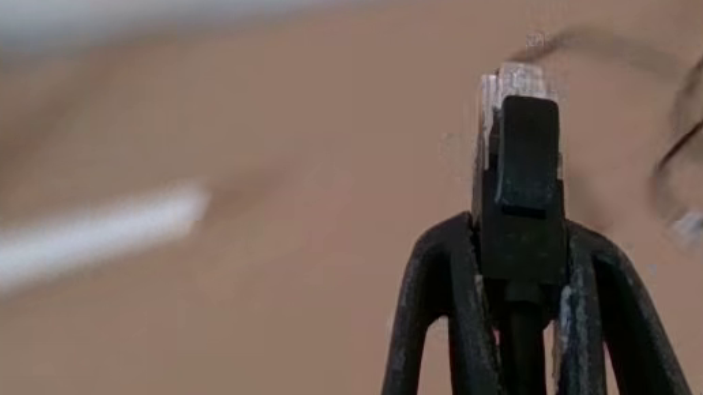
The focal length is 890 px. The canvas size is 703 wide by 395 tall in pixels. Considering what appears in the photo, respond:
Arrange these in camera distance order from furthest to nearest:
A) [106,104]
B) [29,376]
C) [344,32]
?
[344,32] → [106,104] → [29,376]

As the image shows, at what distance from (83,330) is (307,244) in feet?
0.353

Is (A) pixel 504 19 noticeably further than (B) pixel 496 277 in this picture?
Yes

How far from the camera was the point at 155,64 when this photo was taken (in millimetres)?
486

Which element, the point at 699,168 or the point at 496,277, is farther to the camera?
the point at 699,168

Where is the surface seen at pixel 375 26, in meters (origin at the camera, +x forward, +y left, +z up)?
(0.543, -0.016, 0.101)

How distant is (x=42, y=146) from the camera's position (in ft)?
1.426

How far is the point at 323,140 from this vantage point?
47.1 centimetres

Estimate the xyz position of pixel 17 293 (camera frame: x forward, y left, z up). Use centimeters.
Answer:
(37.9, 13.7, -4.1)

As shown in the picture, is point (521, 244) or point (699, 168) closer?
point (521, 244)

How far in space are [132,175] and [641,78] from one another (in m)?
0.323

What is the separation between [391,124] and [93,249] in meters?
0.173

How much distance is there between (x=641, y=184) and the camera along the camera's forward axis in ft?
1.632

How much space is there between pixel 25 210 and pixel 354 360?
0.526 feet

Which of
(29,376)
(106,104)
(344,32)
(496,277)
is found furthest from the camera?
(344,32)

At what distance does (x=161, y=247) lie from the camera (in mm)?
407

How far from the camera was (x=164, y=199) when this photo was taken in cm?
42.4

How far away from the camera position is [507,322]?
0.349 ft

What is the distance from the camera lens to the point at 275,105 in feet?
1.579

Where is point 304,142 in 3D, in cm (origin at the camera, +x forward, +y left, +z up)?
(46.8, 2.3, 2.7)

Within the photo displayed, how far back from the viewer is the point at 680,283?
454 mm

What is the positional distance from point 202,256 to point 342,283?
0.211 ft

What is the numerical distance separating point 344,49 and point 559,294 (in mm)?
428
